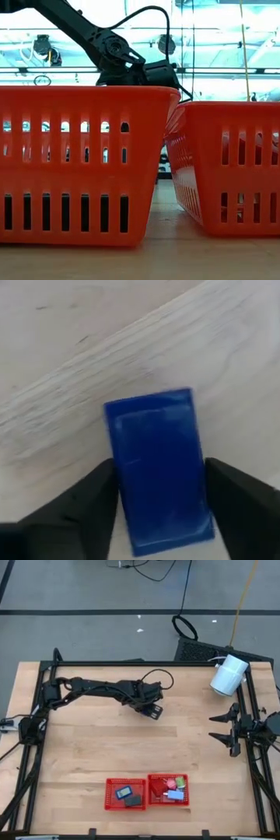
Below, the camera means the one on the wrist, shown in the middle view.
how far to strafe and how far to raise or lower to aim at the dark blue block located at (154, 436)
0.4cm left / 2.1cm up
Give me the range from the camera to the dark blue block located at (154, 436).
around 8.8cm
